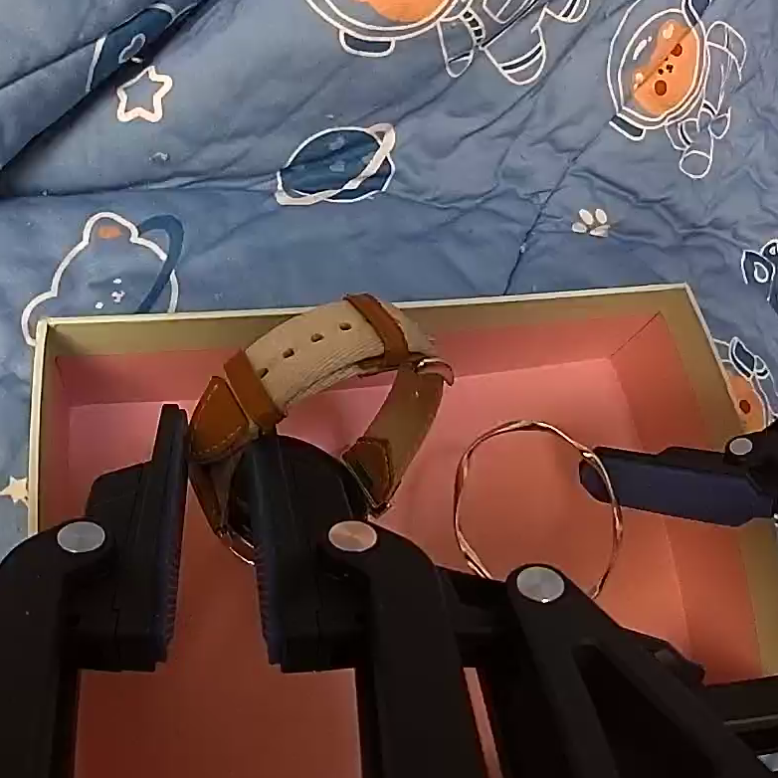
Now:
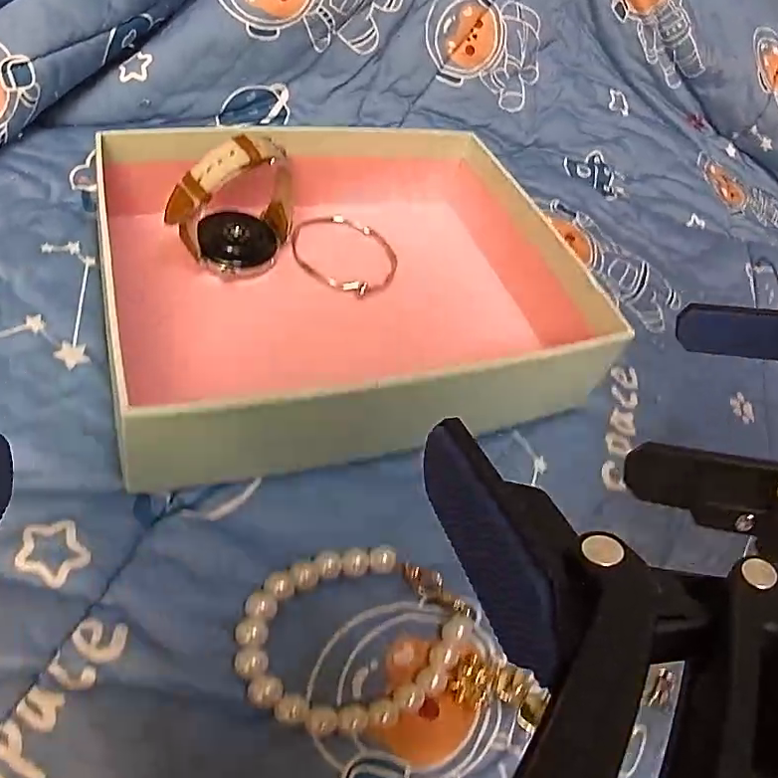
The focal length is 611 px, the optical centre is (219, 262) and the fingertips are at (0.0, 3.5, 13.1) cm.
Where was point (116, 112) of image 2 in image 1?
[113, 170]
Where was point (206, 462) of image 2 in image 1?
out of view
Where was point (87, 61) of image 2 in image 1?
[52, 99]
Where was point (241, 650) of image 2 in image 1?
out of view
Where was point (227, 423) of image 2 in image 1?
out of view
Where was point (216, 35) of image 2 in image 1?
[287, 41]
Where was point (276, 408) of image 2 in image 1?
out of view
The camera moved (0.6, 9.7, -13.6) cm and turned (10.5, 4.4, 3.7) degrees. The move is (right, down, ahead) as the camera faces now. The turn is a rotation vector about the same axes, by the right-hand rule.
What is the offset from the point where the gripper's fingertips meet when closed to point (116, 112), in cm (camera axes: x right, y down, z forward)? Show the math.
Same point in image 1: (113, 170)
Lens distortion: small
Without the rotation = (113, 170) rotated by (-10.5, -4.4, -3.7) degrees = (63, 291)
Parallax in y = 291 - 112 = 179 px
Pixels from centre = 291 - 262 = 29 px
Depth = (focal length * move down - pixels from centre * move ahead) / parallax = (611 * 9.7 - 29 * (-13.6)) / 179 = (5926.7 - (-394.4)) / 179 = 6321.1 / 179 = 35.3 cm
Right of the camera: about -6.1 cm
Down from the camera: about -8.9 cm
From the fingertips = (right, down, depth) - fingertips = (-6.1, -8.9, 35.3) - (0.0, 3.5, 13.1) = (-6.1, -12.4, 22.2) cm
Would closing now pinch that exact spot? no
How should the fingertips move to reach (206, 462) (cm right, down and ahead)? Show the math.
Same point in image 1: out of view, so can't triangulate
Depth: about 18.3 cm
Right of the camera: about -0.4 cm
Down from the camera: about 6.2 cm
From the fingertips = (right, down, depth) - fingertips = (-0.4, 6.2, 18.3) - (0.0, 3.5, 13.1) = (-0.4, 2.7, 5.2) cm
Would closing now pinch that exact spot? no
